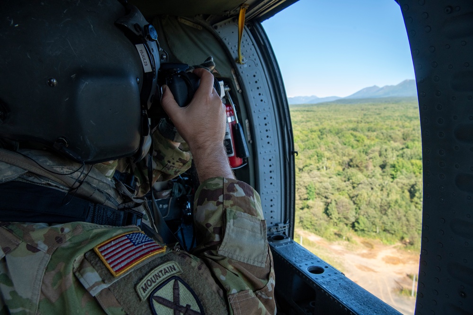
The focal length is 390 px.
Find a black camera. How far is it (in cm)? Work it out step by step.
Pixel: (180, 82)
Opposite edges: (158, 71), (219, 94)
Apparent size = sqrt((219 - 158)**2 + (94 - 71)**2) = 65 px
Physical size ~ 14.0 cm
Depth = focal length * physical size / apparent size = 390 * 14.0 / 65 = 84.0 cm
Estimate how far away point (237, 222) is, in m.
0.770
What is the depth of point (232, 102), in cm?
156.1
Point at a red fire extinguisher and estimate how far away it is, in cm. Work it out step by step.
Pixel: (234, 135)
Opposite edges: (226, 86), (239, 166)
Apparent size = sqrt((239 - 226)**2 + (166 - 86)**2) = 81 px
Physical size ~ 31.5 cm
Depth = focal length * physical size / apparent size = 390 * 31.5 / 81 = 151.7 cm
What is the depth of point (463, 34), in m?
0.741
